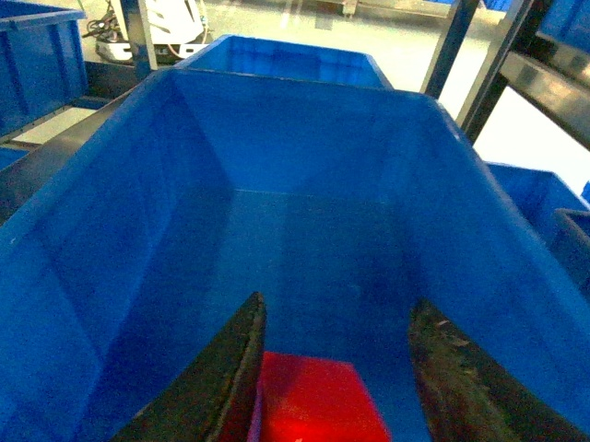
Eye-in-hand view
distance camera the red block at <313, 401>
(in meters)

0.088

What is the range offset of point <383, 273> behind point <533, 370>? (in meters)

0.219

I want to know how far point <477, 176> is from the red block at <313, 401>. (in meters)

0.276

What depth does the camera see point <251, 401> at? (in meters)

0.081

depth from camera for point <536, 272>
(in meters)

0.224

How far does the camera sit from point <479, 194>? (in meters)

0.297

